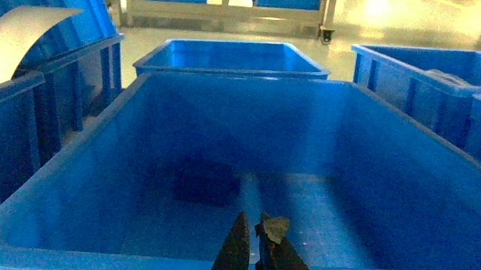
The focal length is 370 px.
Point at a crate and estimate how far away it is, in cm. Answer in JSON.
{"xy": [230, 57], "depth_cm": 96.9}
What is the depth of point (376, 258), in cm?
41.1
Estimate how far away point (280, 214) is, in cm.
49.6
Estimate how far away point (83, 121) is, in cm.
72.6
